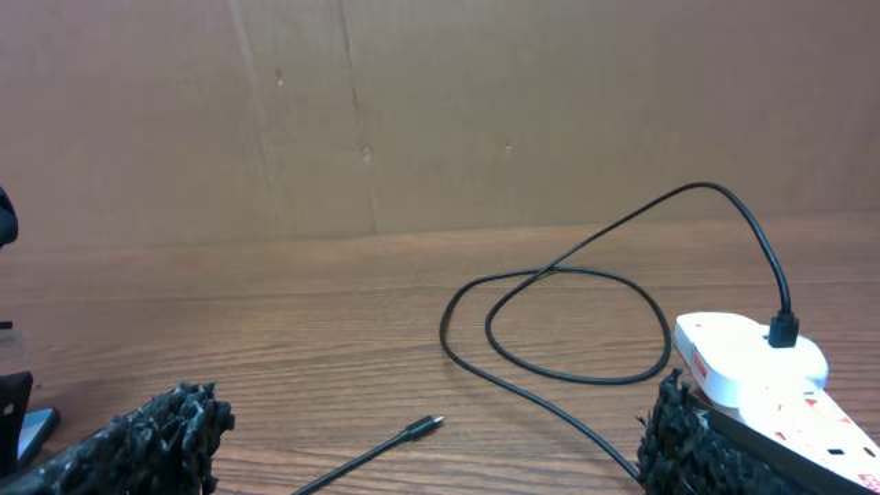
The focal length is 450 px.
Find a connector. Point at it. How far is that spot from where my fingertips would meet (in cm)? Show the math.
Where the fingertips would meet: pixel (435, 409), depth ~ 9.5 cm
Connector: pixel (784, 323), depth ~ 28.0 cm
Forward = object depth - fingertip depth = 28.0 - 9.5 = 18.5 cm
Right of the fingertips ~ 22.1 cm
Down from the fingertips ~ 1.5 cm
Total distance = sqrt(forward**2 + right**2 + down**2) = sqrt(18.5**2 + 22.1**2 + 1.5**2) = 28.9 cm
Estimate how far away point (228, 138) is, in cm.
62.7
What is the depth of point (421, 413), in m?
0.339
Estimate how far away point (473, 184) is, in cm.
61.9
